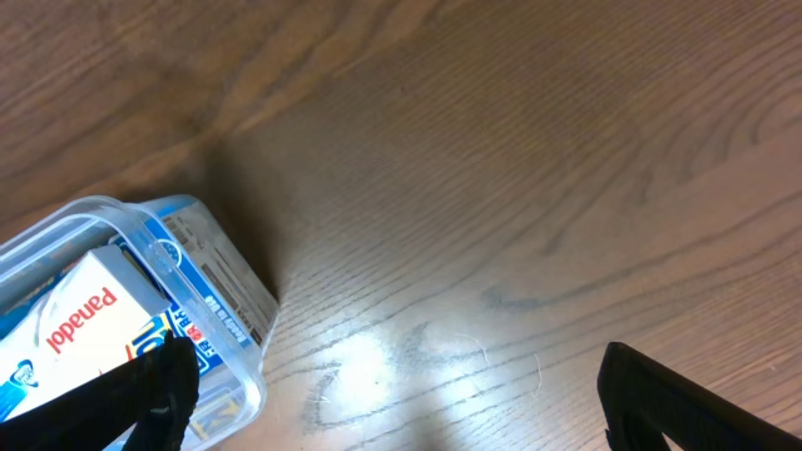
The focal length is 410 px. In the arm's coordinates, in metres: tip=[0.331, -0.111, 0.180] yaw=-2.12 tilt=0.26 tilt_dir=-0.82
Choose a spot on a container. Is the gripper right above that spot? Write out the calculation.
Container: at (166, 231)
Where the gripper would land: (379, 224)
Error right in the picture ≈ -0.108 m
Error up in the picture ≈ 0.011 m
Picture right, in the arm's axes = (cos(yaw), sin(yaw)) = (cos(-2.12), sin(-2.12)) = (-0.522, -0.853)
Picture up, in the arm's axes = (-sin(yaw), cos(yaw)) = (0.853, -0.522)
Move = error right × picture right + error up × picture up = -0.108 × (-0.522, -0.853) + 0.011 × (0.853, -0.522) = (0.066, 0.086) m
Target = tip + move = (0.331, -0.111) + (0.066, 0.086) = (0.397, -0.025) m
Distance to move = √(0.066² + 0.086²) = 0.108 m
Lined up (within 0.02 m)? 0.108 ≥ 0.02, so no
